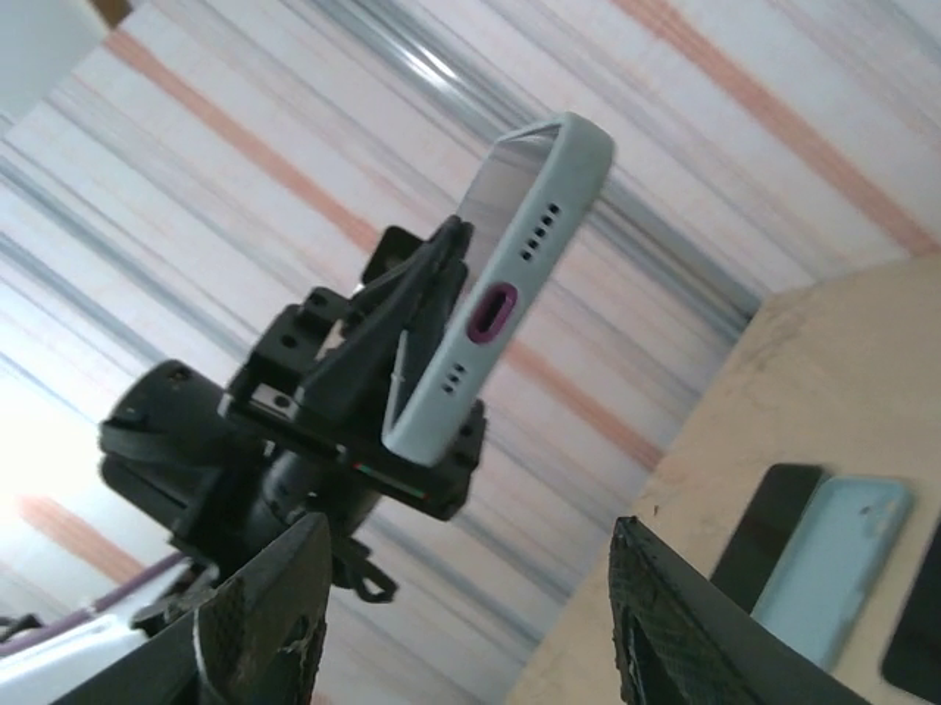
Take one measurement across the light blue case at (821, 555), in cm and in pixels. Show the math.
Real span ≈ 7.3 cm
Edge pixels: (790, 540), (874, 582)
Span in the image = √((874 - 790)² + (582 - 540)²) = 94 px
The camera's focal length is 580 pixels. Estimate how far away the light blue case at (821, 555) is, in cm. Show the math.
Depth = focal length · real span / span in the image = 580 · 7.3 / 94 = 45.0 cm
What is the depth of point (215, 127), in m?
0.784
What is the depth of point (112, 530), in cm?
71.8
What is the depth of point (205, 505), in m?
0.272
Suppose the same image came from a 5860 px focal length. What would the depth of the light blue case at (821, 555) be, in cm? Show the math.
Depth = focal length · real span / span in the image = 5860 · 7.3 / 94 = 455.1 cm
